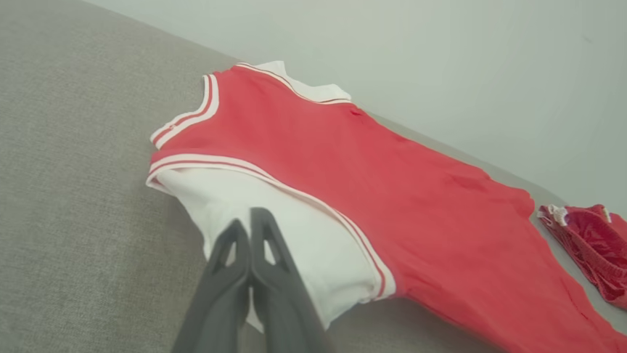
Prompt: Who's closer to the camera, the surface at (x=514, y=276) or the surface at (x=34, y=177)?
A) the surface at (x=34, y=177)
B) the surface at (x=514, y=276)
Response: A

Prompt: What is the depth separation between the surface at (x=355, y=317) and the surface at (x=525, y=256), the farther of the two?
A) 157 millimetres
B) 74 millimetres
Response: A

Prompt: Straight-line distance, the surface at (x=514, y=276) to the surface at (x=355, y=317)?
A) 92 millimetres
B) 196 millimetres
C) 417 millimetres
D) 43 millimetres
Response: B

Prompt: Please give distance of the surface at (x=282, y=128) from the surface at (x=525, y=256).
A) 513 millimetres
B) 287 millimetres
C) 161 millimetres
D) 90 millimetres
Response: B

